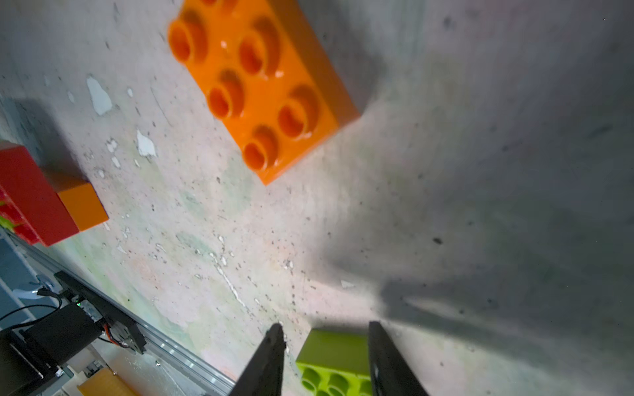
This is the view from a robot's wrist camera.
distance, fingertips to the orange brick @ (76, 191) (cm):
20.7
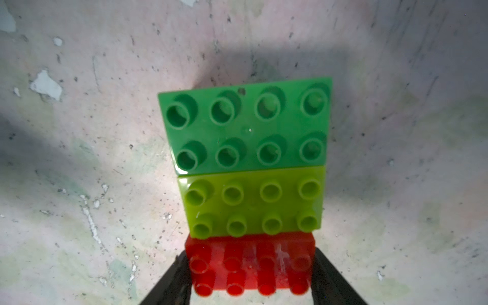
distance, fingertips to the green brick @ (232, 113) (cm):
7.4
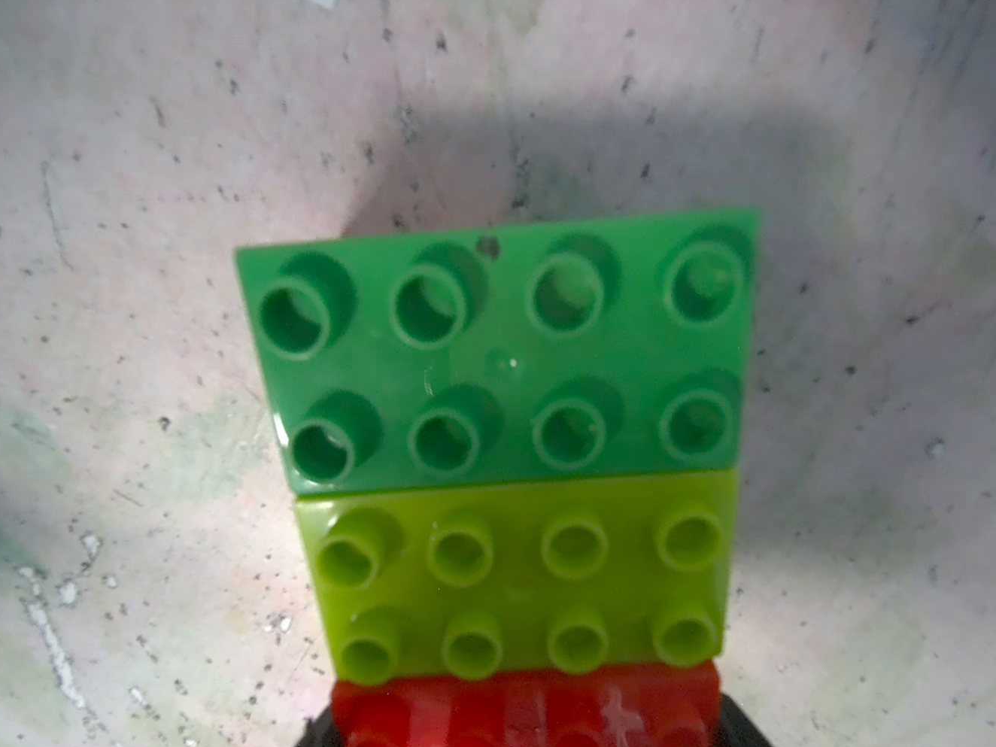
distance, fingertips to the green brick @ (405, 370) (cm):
6.7
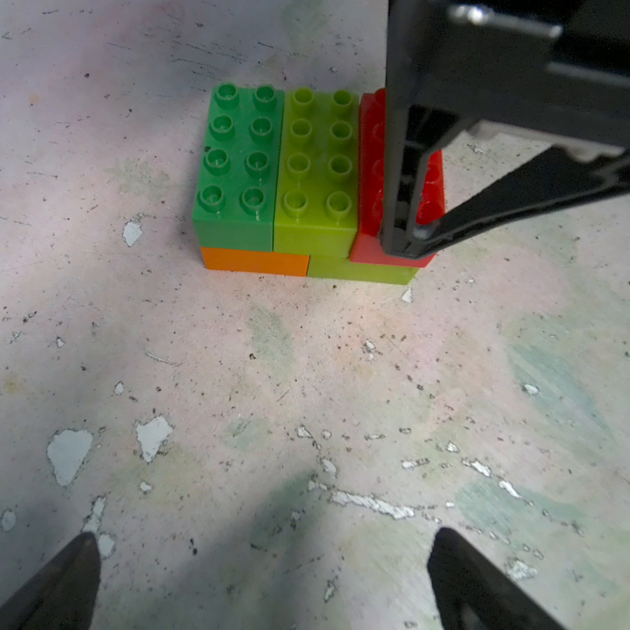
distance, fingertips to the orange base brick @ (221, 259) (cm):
10.5
